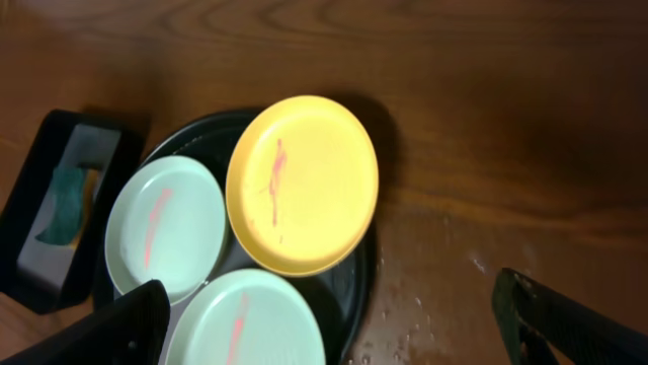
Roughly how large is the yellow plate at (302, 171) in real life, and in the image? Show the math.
Actual span ≈ 19.1 cm
Opposite edges: (301, 96), (301, 275)
Span in pixels = 275 - 96 = 179 px
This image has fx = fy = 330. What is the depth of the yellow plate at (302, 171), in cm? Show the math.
Distance = focal length * actual span / span in pixels = 330 * 19.1 / 179 = 35.2 cm
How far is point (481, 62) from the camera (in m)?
0.352
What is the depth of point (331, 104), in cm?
34.5
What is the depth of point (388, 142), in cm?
36.2
